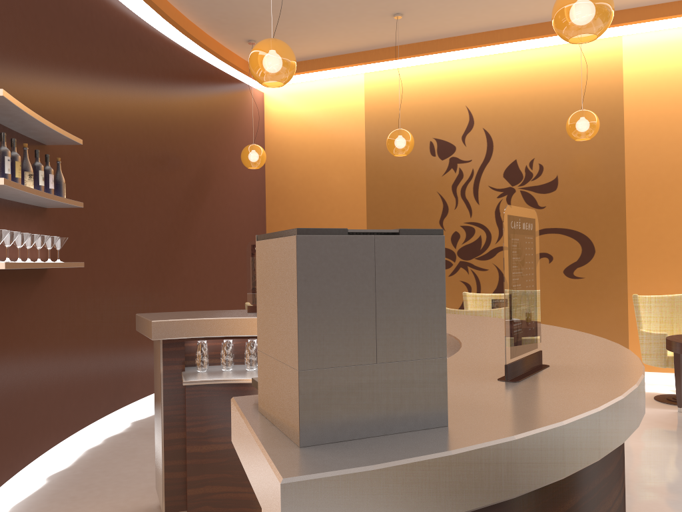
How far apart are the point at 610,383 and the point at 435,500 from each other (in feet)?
2.18

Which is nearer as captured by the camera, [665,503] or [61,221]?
[665,503]

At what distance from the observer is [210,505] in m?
2.89

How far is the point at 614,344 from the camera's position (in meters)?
1.93

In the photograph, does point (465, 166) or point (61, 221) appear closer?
point (61, 221)

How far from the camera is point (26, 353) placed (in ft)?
12.6

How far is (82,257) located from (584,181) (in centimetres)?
537

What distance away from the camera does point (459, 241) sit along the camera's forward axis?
7356mm

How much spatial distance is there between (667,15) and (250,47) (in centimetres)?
460

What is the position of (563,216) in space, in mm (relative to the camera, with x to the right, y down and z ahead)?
(2601, -463, 6894)

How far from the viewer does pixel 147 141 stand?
5.86 m

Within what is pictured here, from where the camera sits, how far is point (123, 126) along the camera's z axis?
543 cm

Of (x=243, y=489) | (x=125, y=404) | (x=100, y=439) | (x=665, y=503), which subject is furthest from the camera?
(x=125, y=404)

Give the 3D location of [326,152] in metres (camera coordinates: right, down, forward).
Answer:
(-0.19, -1.41, 8.04)

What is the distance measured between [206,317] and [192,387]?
0.40m

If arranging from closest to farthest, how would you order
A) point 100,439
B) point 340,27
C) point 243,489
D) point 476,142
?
point 243,489 → point 100,439 → point 340,27 → point 476,142

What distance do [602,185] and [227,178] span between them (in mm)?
4484

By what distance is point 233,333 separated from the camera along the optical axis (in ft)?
10.2

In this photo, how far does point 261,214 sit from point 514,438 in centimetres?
750

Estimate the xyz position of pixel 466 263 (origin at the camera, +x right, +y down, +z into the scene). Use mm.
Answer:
(1556, 87, 7320)

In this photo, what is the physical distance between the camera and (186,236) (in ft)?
21.5

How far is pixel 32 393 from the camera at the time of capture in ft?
12.8

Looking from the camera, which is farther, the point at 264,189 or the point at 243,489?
the point at 264,189
